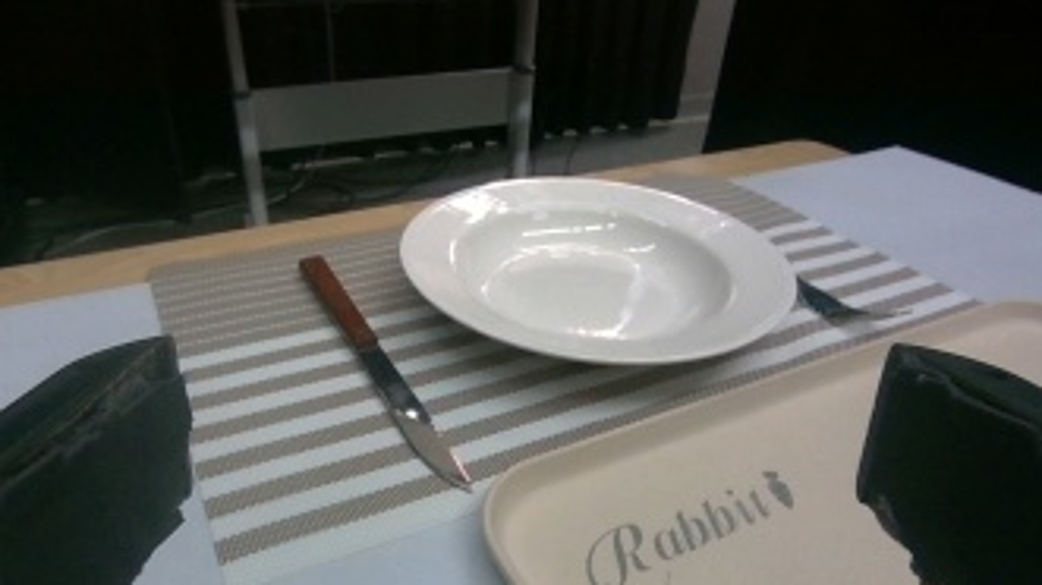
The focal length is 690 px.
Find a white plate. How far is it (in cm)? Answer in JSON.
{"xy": [599, 272], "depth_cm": 41.8}
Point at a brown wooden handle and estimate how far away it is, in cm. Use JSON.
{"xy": [319, 275], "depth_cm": 40.0}
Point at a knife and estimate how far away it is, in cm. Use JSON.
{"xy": [407, 410], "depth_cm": 31.2}
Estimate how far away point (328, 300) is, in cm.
37.8
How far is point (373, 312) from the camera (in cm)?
38.4
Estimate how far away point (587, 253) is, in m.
0.436
